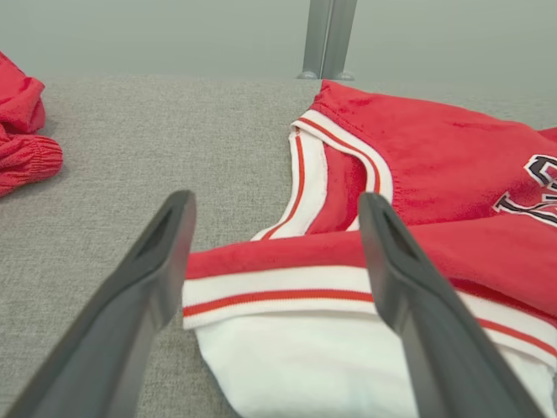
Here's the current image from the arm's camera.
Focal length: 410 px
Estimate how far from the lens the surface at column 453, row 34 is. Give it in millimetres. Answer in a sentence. The camera sees the surface at column 453, row 34 at a depth of 669mm.
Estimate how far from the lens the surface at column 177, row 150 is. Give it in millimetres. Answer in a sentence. The camera sees the surface at column 177, row 150 at a depth of 274mm.
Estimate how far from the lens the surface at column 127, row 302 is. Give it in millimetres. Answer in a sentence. The camera sees the surface at column 127, row 302 at a depth of 72mm.
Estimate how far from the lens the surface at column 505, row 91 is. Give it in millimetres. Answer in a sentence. The camera sees the surface at column 505, row 91 at a depth of 414mm.
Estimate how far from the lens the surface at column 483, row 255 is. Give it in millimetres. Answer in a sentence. The camera sees the surface at column 483, row 255 at a depth of 187mm.
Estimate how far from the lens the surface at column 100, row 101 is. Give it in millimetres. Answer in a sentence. The camera sees the surface at column 100, row 101 at a depth of 327mm.
